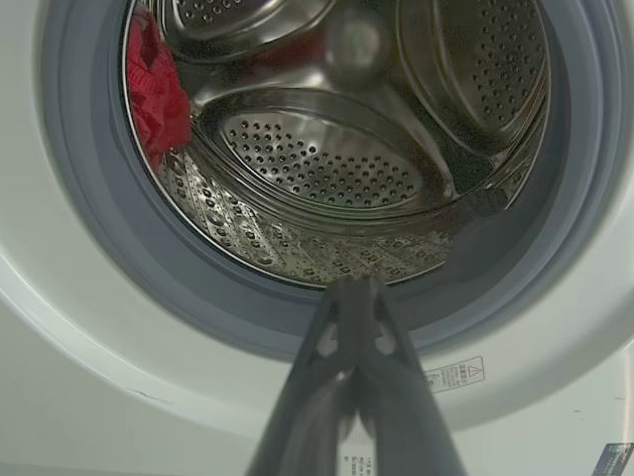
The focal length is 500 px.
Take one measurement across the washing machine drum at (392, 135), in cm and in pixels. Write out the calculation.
Actual span ≈ 34.5 cm
Endpoints: (48, 135), (623, 135)
Span in pixels = 623 - 48 = 575 px
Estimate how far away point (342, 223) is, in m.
0.771
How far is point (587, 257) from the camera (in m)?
0.333
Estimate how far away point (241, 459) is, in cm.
43.9
